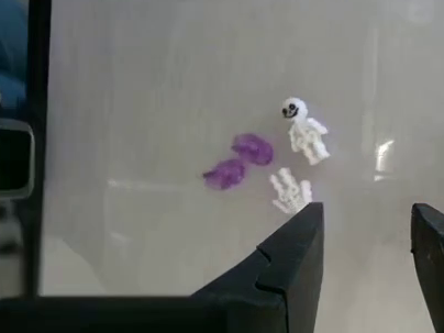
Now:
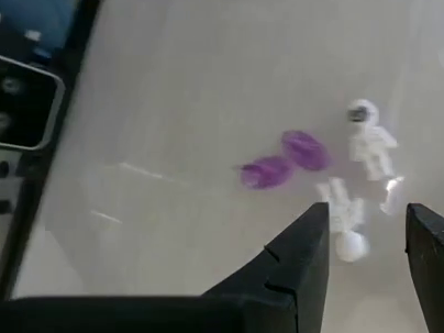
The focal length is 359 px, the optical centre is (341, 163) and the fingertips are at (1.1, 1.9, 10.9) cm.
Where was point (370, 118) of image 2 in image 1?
[300, 112]
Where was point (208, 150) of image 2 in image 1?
[174, 163]
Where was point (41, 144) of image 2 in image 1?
[29, 190]
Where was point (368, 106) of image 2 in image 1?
[297, 102]
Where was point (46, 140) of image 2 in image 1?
[32, 184]
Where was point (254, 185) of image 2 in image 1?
[219, 186]
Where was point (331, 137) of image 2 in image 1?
[273, 134]
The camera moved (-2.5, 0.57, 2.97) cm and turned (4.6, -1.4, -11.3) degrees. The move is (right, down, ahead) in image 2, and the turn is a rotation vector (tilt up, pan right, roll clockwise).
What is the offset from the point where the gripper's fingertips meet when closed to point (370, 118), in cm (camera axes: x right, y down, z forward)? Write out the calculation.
Same point in image 1: (300, 112)
Lens distortion: small
Corrected for the turn = (300, 112) rotated by (-4.6, 1.4, 11.3) degrees = (317, 135)
Parallax in x = 317 - 370 = -53 px
Pixels from centre = 317 - 341 = -24 px
Depth = (focal length × move right - pixels from centre × move ahead) / parallax = (359 × (-2.5) - (-24) × 2.97) / (-53) = (-897.5 - (-71.28)) / (-53) = -826.22 / (-53) = 15.6 cm
Right of the camera = (x - centre x) × depth / focal length = (370 - 341) × 15.6 / 359 = 1.3 cm
Down from the camera = (y - centre y) × depth / focal length = (118 - 163) × 15.6 / 359 = -2.0 cm
From the fingertips = (right, down, depth) - fingertips = (1.3, -2.0, 15.6) - (1.1, 1.9, 10.9) = (0.2, -3.9, 4.7) cm
Would the fingertips close on that exact spot? no
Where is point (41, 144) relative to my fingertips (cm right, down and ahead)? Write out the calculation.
Same point in image 1: (29, 190)
Lens distortion: small, but the parallax is too slight for a reliable depth
Depth by eye ≈ 19.0 cm
Right of the camera ≈ -16.1 cm
Down from the camera ≈ -1.0 cm
From the fingertips = (right, down, depth) - fingertips = (-16.1, -1.0, 19.0) - (1.1, 1.9, 10.9) = (-17.2, -2.9, 8.1) cm
Would the fingertips close on that exact spot? no
